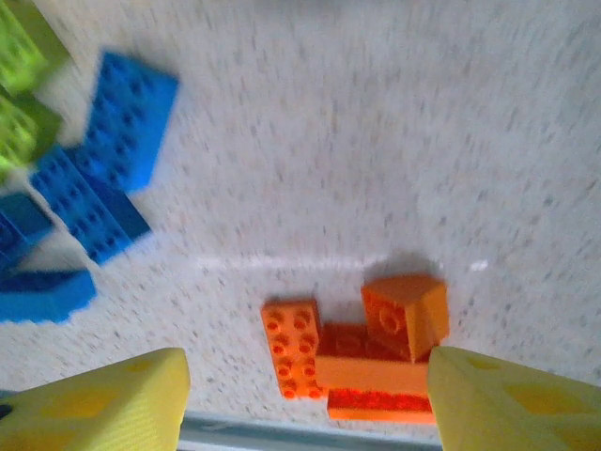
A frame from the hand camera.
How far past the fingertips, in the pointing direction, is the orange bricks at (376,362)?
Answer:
About 65 millimeters
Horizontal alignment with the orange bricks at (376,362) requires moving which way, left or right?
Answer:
Right
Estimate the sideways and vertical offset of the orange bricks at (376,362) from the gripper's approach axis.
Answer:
Right by 35 millimeters and down by 66 millimeters
